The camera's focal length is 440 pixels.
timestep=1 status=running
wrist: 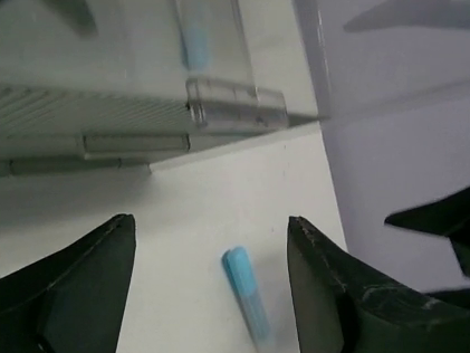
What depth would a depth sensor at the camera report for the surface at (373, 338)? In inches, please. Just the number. 2.4
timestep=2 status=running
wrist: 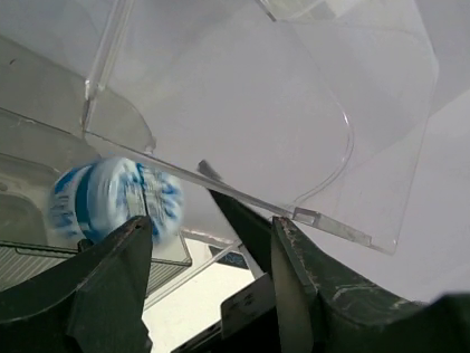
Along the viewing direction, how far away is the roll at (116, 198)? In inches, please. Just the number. 11.6
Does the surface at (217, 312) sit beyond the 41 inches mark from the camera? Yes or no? no
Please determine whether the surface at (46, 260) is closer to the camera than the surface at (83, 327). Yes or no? no
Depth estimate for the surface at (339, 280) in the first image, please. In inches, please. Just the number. 3.5
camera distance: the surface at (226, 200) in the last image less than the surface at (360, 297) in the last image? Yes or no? no
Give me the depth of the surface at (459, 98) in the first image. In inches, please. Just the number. 26.8
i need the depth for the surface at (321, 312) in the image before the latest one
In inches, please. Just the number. 3.7
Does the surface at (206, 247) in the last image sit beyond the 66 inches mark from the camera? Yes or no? no
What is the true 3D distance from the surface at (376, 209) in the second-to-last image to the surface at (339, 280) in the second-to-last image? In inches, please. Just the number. 27.7
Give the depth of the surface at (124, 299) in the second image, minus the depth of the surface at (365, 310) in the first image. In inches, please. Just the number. 1.6
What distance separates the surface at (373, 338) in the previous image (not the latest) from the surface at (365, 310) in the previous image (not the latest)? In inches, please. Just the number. 0.4
